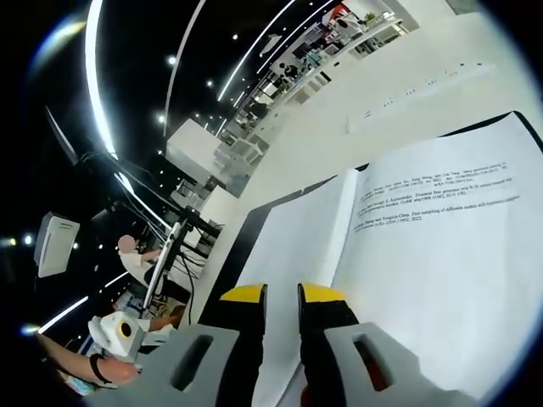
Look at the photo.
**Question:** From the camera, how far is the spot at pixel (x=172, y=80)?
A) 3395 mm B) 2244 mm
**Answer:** B

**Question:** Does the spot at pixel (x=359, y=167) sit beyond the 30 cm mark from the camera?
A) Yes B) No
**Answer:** B

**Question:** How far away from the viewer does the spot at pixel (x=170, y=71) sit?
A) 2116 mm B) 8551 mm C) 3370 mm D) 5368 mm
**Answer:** A

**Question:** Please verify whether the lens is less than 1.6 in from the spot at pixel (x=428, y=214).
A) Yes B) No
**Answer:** B

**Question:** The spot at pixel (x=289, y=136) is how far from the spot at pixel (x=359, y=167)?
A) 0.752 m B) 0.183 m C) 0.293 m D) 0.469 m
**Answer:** D

